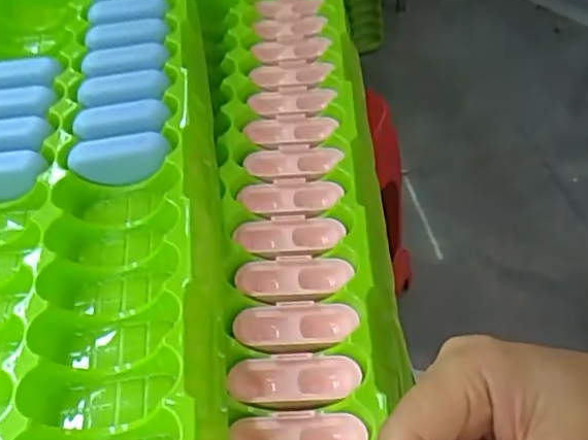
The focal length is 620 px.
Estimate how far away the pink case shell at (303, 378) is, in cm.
30.7
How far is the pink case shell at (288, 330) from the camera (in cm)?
32.4
